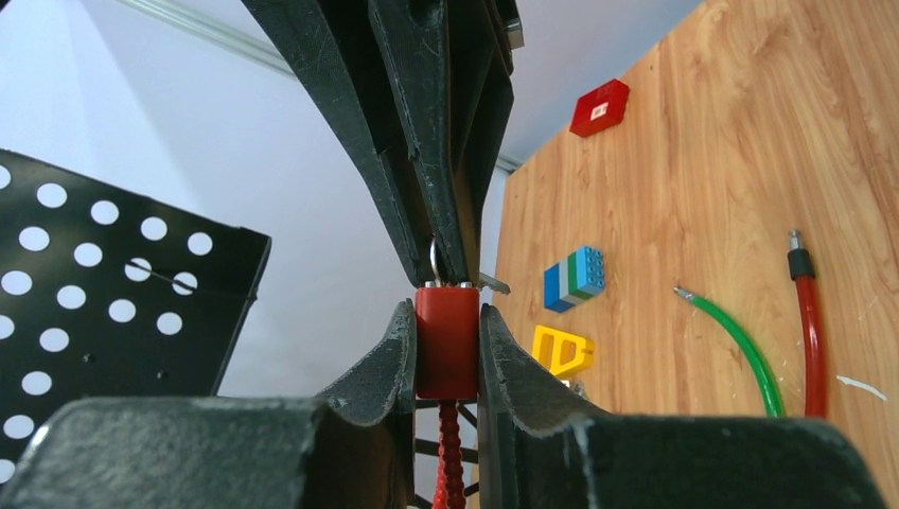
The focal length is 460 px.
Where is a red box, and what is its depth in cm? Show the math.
Pixel: (600, 105)
Endpoints: (570, 126), (627, 94)
Apparent size = √((627 - 570)² + (126 - 94)²) = 65 px
Physical size ≈ 10.5 cm
Distance = focal length · physical size / apparent size = 460 · 10.5 / 65 = 74.3 cm
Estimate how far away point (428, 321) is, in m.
0.12
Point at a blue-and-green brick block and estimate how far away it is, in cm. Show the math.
Pixel: (576, 276)
Endpoints: (544, 293), (603, 263)
Apparent size = √((603 - 544)² + (293 - 263)²) = 66 px
Physical size ≈ 10.2 cm
Distance = focal length · physical size / apparent size = 460 · 10.2 / 66 = 71.1 cm
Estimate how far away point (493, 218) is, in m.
1.03
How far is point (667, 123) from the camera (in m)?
0.62
